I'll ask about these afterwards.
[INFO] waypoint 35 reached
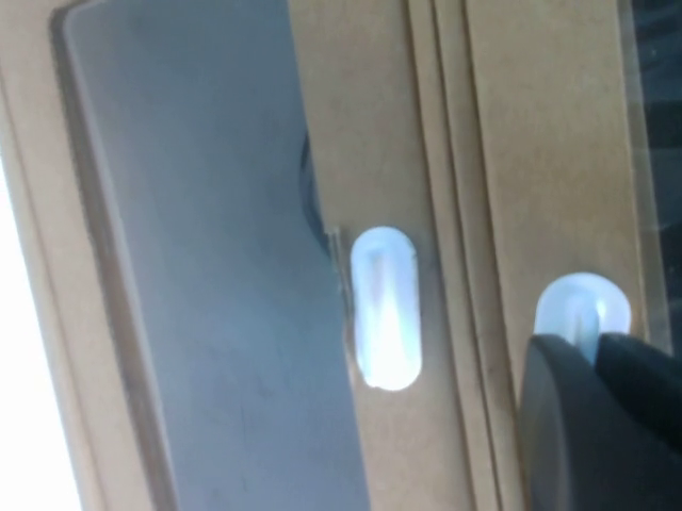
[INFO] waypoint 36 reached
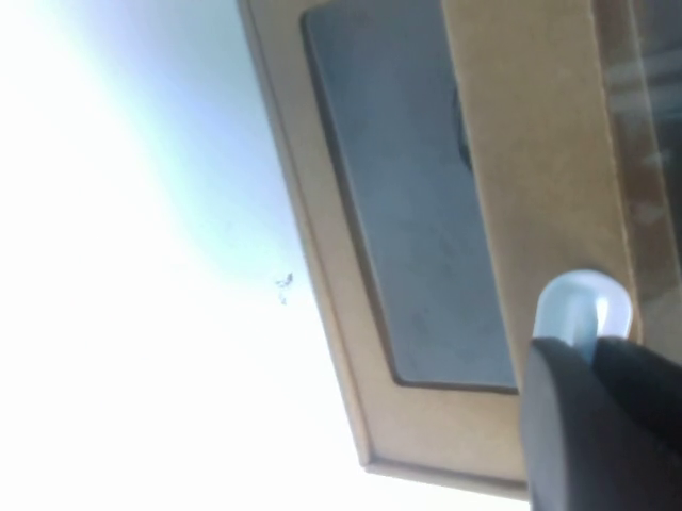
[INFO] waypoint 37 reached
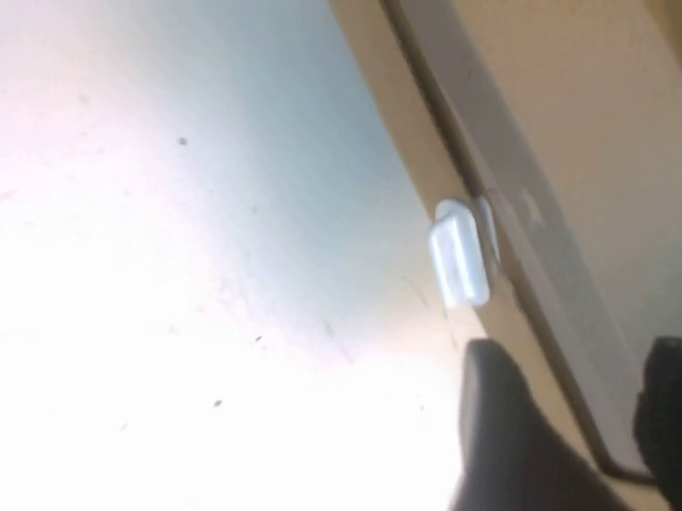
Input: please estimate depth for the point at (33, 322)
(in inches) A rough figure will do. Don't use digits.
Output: Ten inches
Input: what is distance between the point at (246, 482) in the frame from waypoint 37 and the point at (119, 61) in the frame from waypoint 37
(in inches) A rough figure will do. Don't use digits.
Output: Eight inches
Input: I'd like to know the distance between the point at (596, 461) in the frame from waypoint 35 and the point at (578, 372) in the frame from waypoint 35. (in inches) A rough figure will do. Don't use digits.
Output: One inch
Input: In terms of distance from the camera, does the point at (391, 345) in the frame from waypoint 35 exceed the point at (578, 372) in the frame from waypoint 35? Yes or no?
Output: Yes
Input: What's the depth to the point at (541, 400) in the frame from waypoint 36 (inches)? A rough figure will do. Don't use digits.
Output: Four inches
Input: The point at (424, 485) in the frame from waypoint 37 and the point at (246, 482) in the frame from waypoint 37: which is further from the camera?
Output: The point at (424, 485) in the frame from waypoint 37
